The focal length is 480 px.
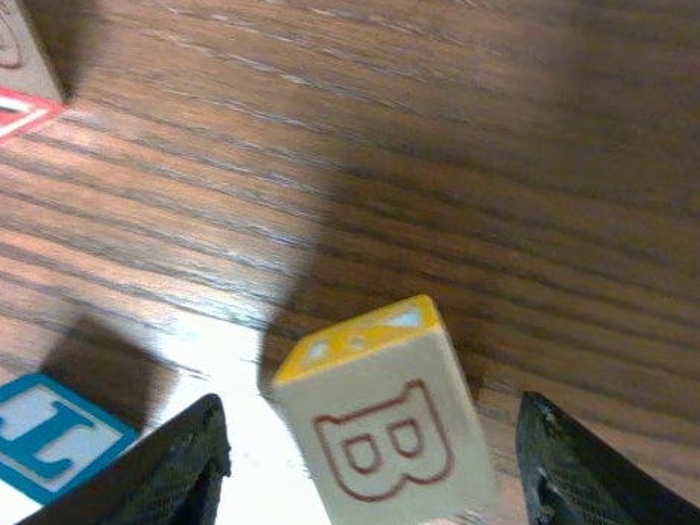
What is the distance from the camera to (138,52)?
105 mm

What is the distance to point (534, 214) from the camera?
10.1 cm

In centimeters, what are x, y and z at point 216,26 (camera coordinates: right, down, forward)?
(-2.8, -5.0, 10.2)

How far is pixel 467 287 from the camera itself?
104mm

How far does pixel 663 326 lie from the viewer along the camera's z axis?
10.1 cm

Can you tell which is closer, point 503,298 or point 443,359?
point 443,359

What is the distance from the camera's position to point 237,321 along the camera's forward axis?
0.110m

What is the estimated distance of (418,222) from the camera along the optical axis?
10.3cm

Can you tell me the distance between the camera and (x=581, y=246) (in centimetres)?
10.1

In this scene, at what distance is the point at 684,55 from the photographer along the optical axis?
0.095 meters

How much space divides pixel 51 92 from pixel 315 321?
7.5cm

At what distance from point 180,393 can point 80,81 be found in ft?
0.240

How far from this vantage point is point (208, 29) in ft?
0.337

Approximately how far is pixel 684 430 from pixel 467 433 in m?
0.061

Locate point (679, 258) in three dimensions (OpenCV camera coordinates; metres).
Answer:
(0.070, -0.001, 0.099)

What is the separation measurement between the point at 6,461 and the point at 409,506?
74 mm

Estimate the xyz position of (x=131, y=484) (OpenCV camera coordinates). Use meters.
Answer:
(-0.032, 0.032, 0.071)

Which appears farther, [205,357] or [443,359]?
[205,357]

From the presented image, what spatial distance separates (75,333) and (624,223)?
0.411 feet

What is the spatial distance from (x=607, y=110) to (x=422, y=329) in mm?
62
